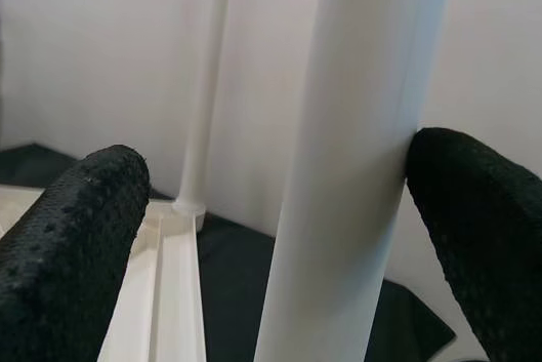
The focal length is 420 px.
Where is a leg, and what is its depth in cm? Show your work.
Location: (369, 109)
Edges: (302, 109), (415, 129)
Span in the image = √((415 - 302)² + (129 - 109)²) = 115 px
True span ≈ 2.6 cm
Distance = focal length × true span / span in the image = 420 × 2.6 / 115 = 9.5 cm
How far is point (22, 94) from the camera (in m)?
0.916
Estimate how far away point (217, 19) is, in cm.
61.9
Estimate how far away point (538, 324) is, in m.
0.060
